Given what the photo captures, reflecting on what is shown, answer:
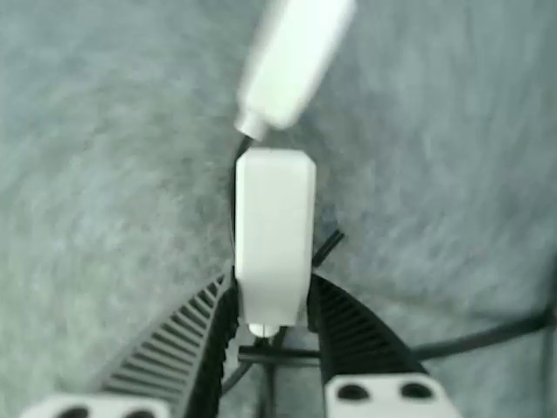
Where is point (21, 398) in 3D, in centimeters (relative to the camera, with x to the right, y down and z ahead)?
(-9.8, 7.2, 15.0)

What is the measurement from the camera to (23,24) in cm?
14.0

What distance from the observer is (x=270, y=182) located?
109 mm

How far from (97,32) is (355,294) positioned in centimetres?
13.0

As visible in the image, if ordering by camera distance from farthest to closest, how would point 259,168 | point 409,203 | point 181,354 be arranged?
point 409,203
point 259,168
point 181,354

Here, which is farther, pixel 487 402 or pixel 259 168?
pixel 487 402

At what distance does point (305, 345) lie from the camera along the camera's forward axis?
0.485 feet

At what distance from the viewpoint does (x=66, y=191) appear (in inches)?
5.60

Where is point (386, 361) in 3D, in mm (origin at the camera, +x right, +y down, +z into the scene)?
(23, 33, 86)

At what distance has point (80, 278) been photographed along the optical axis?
147 millimetres

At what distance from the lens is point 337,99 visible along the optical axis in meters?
0.132

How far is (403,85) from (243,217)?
6.9 cm

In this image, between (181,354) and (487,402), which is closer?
(181,354)

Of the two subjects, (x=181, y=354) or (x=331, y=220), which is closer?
(x=181, y=354)

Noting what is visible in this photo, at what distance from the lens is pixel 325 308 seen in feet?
0.347

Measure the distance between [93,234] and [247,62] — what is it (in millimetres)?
84

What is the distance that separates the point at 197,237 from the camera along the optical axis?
0.475 feet

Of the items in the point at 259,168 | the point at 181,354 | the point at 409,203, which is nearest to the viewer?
the point at 181,354

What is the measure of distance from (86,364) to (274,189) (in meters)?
0.102

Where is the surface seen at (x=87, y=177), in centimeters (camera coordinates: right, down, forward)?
(-6.8, -1.1, 14.2)

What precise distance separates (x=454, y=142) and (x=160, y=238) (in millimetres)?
108

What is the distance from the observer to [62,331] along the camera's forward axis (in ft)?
0.485

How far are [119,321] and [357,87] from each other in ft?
0.389
